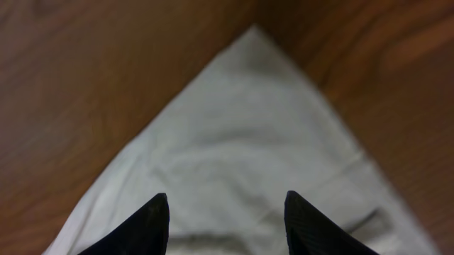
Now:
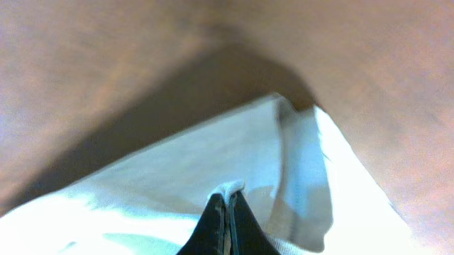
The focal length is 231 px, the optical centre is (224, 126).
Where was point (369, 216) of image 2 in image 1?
out of view
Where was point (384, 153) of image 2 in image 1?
out of view
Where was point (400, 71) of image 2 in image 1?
out of view
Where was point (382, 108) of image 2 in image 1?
out of view
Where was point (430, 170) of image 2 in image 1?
out of view
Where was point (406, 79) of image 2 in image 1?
out of view
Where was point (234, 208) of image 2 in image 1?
on the gripper
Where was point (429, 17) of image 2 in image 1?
out of view
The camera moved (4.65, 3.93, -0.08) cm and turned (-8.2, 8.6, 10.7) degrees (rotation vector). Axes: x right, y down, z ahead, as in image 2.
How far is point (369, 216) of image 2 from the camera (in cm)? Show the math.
Same point in image 1: out of view, so can't triangulate
Depth ~ 19.9 cm
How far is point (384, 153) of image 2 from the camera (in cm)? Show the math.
Same point in image 1: out of view, so can't triangulate
Depth ~ 20.7 cm
